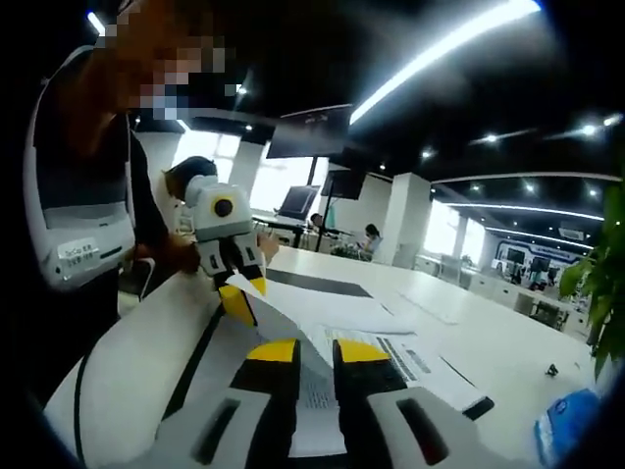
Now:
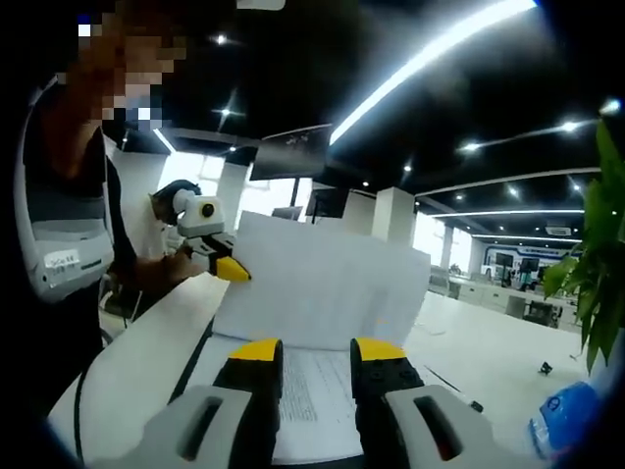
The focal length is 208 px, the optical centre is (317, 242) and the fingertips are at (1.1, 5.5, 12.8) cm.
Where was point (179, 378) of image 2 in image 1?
[186, 363]
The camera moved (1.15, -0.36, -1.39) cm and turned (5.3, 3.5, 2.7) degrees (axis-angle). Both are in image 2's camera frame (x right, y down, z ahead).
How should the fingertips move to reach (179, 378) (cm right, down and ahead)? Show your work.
Same point in image 1: (186, 363)
Lens distortion: too large to triangulate
Estimated depth ≈ 13.8 cm
Right of the camera ≈ -13.7 cm
Down from the camera ≈ 13.4 cm
Offset = (right, down, depth) - fingertips = (-13.7, 13.4, 13.8) - (1.1, 5.5, 12.8) = (-14.8, 7.9, 1.0) cm
Between the fingers? no
